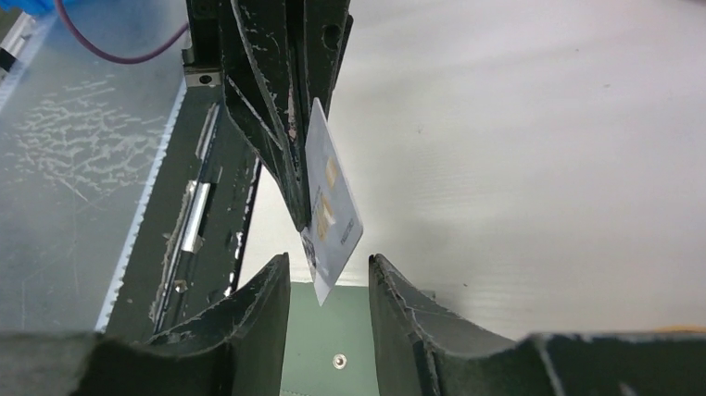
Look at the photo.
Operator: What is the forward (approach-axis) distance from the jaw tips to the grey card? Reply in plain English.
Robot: Along the gripper's pointing direction, the grey card lies ahead of the fingertips by 1.0 centimeters.
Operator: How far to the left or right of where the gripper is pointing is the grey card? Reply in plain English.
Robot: To line the gripper up with the grey card, it needs to move 0.2 centimeters right.
